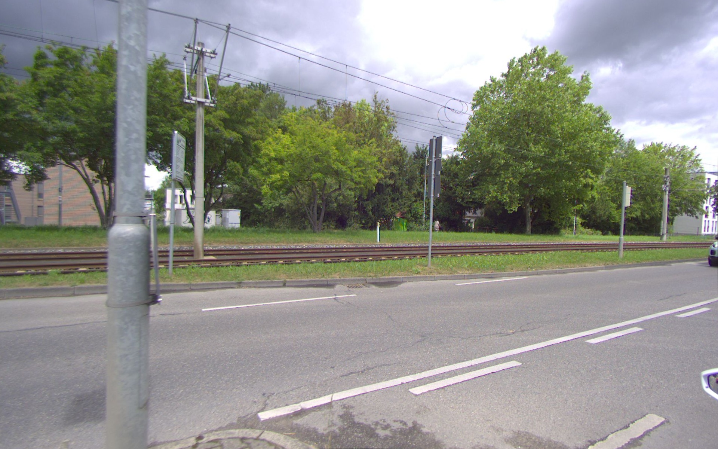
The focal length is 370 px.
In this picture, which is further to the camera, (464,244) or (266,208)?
(266,208)

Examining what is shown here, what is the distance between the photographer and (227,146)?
20.0 m

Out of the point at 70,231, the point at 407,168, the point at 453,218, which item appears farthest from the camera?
the point at 453,218

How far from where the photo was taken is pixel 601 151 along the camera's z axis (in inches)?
1379

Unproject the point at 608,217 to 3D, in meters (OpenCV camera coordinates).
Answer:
(40.52, -1.52, 60.55)

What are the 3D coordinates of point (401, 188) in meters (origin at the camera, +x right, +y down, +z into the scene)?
(3.98, -3.75, 36.57)

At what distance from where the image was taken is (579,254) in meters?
14.8

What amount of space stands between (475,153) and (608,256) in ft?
84.2

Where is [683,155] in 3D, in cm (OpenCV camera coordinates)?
(6085, -1306, 6975)

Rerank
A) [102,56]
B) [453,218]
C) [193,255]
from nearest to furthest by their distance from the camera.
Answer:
[102,56]
[193,255]
[453,218]

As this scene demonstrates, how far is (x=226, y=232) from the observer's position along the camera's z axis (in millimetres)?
19183

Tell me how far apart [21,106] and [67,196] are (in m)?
18.6

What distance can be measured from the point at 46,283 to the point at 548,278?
1158 cm

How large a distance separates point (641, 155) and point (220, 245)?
74471 mm

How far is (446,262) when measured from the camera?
36.5ft

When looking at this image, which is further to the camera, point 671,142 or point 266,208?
point 671,142

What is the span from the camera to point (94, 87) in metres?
1.45

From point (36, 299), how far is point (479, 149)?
38.3 metres

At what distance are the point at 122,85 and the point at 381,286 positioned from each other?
7489 millimetres

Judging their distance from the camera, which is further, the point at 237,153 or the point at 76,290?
the point at 237,153

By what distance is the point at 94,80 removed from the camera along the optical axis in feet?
4.73

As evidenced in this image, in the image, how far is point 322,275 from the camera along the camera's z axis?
8.90 m

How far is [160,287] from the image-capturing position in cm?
761
